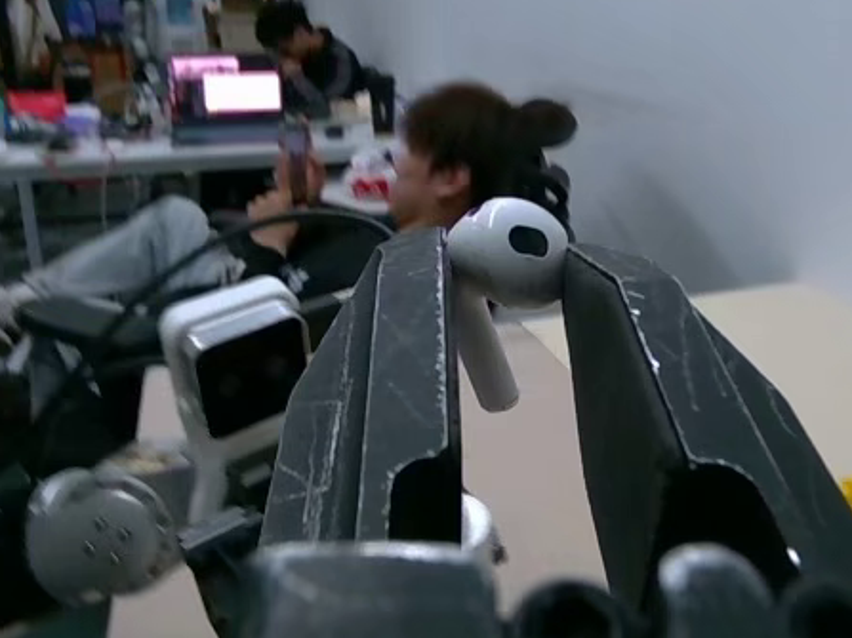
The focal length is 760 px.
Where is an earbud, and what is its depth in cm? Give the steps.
Location: (509, 244)
Edges: (507, 199), (507, 305)
Size in the image = 305 - 199 = 106 px
Physical size ≈ 1.5 cm
Depth = focal length * physical size / size in the image = 760 * 1.5 / 106 = 10.8 cm
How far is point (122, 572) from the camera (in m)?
0.318
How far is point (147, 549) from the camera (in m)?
0.320
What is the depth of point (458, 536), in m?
0.062
